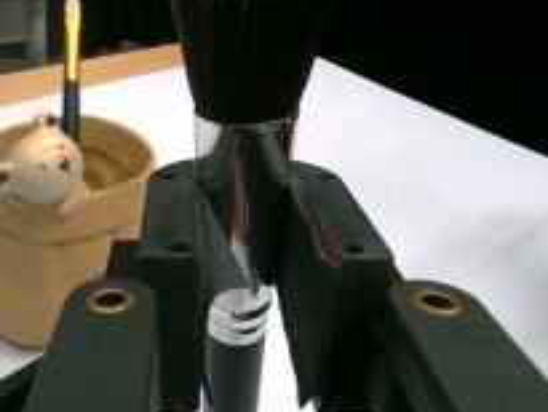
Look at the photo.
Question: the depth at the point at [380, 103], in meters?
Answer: 0.569

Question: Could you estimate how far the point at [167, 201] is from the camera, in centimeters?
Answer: 9.0

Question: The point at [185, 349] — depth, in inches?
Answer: 3.2

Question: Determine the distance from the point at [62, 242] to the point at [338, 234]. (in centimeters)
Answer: 16.2

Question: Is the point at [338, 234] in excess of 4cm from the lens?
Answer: Yes.

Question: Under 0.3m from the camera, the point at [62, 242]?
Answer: Yes.

